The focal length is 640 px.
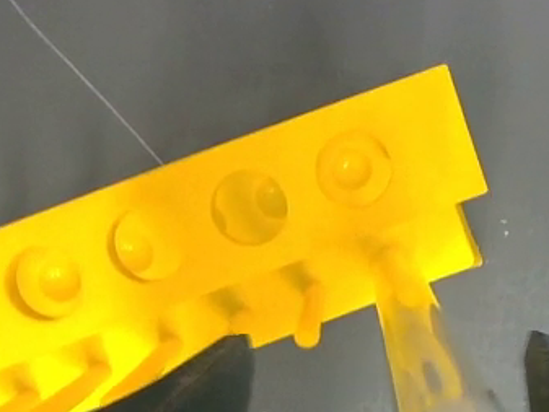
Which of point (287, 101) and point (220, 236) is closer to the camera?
point (220, 236)

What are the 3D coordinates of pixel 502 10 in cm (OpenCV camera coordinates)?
(9.5, -8.2, 26.2)

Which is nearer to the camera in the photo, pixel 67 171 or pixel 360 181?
pixel 360 181

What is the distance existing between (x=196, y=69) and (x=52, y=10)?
6.2 cm

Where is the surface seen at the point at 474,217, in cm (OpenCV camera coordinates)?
(8.6, 0.5, 26.7)

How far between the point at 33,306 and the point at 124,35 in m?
0.131

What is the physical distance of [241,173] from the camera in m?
0.187

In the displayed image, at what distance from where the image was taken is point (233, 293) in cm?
26.8

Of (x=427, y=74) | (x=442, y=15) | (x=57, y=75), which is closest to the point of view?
(x=427, y=74)

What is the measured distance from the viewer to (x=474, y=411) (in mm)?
92

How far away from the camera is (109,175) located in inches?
11.20

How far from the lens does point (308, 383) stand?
0.279m

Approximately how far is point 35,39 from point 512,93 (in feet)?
0.651

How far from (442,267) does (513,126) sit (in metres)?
0.068

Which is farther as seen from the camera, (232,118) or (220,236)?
(232,118)

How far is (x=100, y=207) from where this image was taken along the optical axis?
0.192m

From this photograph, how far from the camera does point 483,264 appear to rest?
0.877 feet

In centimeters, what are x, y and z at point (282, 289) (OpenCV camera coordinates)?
(0.4, 3.5, 26.6)

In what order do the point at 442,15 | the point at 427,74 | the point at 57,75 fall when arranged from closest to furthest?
the point at 427,74 < the point at 442,15 < the point at 57,75

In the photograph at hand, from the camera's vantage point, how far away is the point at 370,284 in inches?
10.33

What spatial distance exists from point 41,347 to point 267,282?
0.095 meters

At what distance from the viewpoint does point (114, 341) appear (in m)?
0.271

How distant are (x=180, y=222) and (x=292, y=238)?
3.2cm
